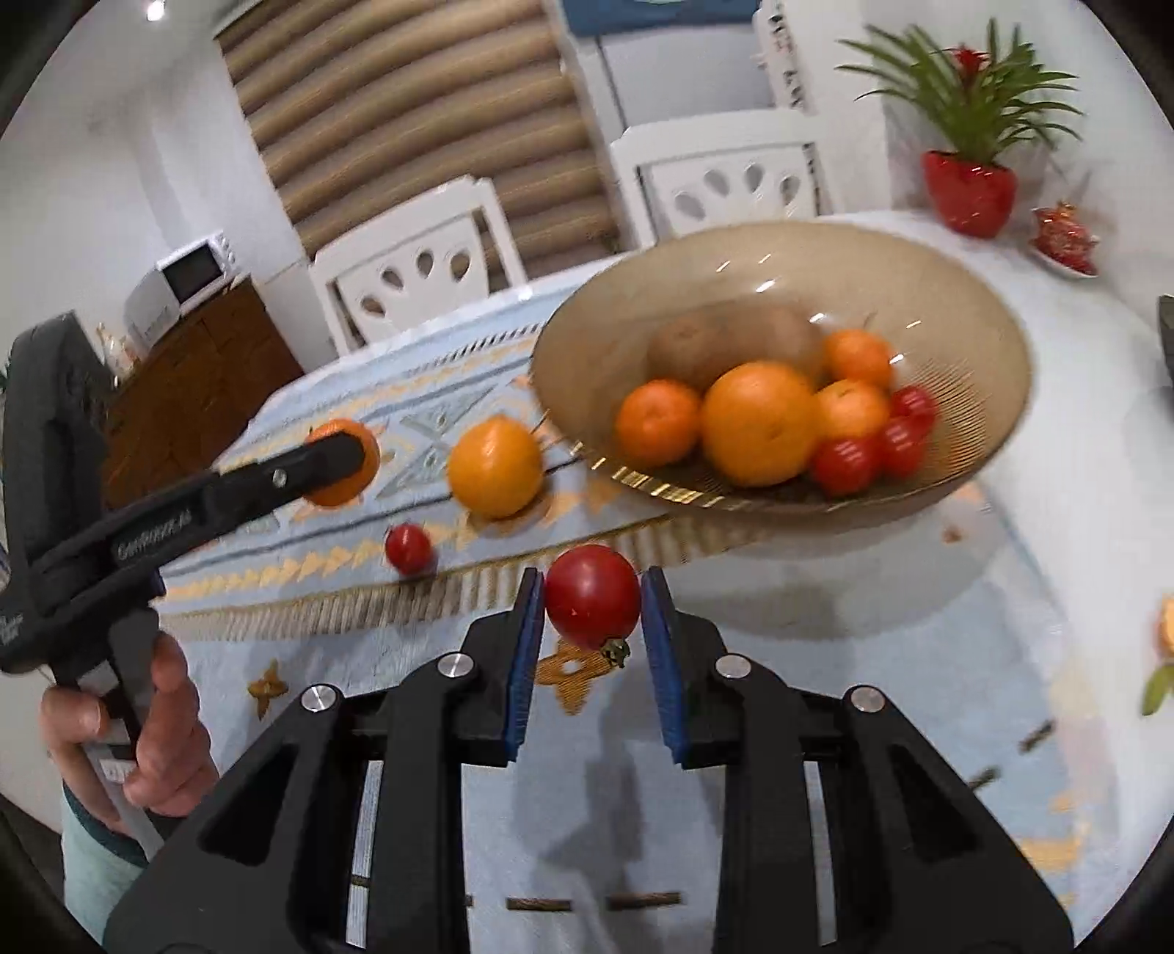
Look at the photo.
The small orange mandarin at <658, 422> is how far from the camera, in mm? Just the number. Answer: 212
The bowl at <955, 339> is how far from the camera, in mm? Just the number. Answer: 191
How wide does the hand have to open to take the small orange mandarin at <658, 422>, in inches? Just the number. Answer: 1.7
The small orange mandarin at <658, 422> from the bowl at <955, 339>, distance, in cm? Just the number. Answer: 19.0
